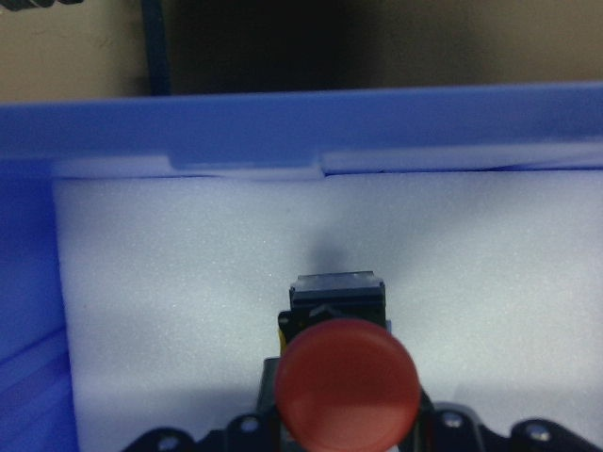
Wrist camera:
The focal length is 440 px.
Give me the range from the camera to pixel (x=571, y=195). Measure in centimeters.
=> 19.1 cm.
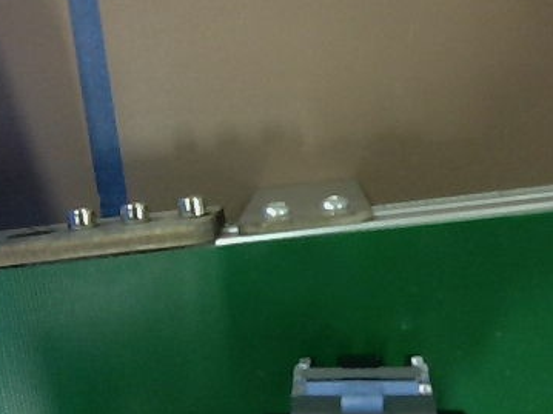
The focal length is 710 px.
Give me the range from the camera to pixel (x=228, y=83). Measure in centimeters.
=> 23.9 cm.
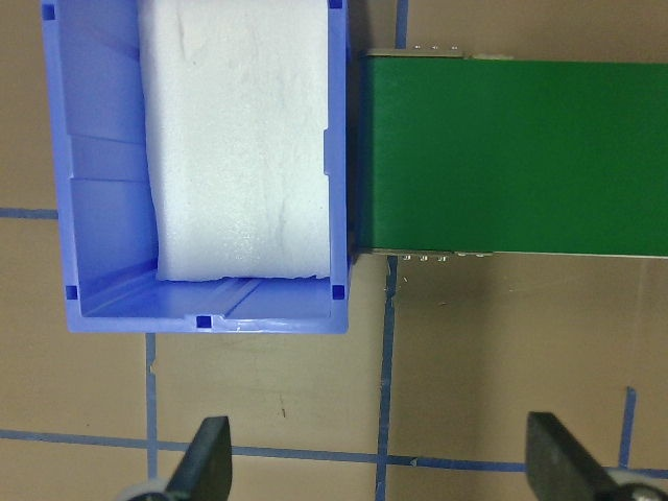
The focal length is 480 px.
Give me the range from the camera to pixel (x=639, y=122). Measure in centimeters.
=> 37.0 cm.
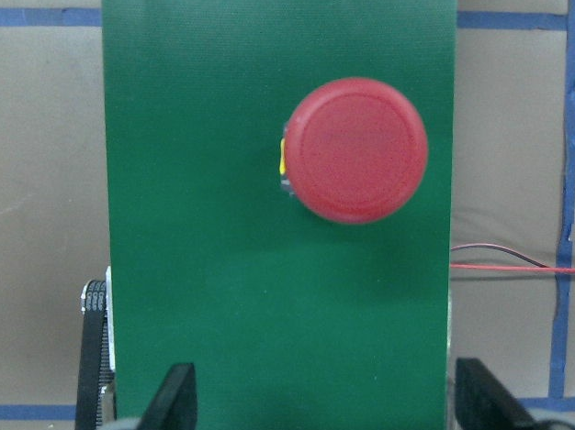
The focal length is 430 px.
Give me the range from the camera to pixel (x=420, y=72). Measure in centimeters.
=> 17.9 cm.
